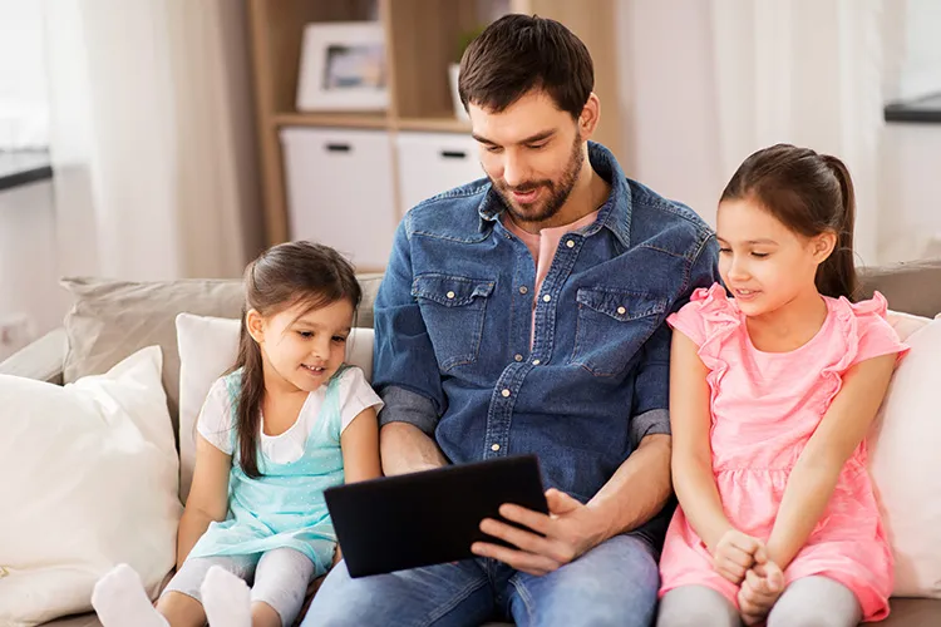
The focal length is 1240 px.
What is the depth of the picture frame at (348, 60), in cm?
366.6
